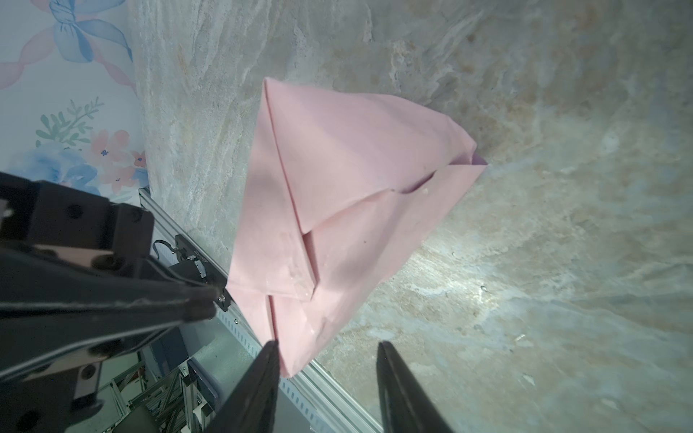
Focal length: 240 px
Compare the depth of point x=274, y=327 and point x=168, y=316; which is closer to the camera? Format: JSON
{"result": "point x=168, y=316"}
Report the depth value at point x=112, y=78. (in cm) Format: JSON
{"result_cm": 51.4}
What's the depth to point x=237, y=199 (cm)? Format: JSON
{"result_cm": 37.6}
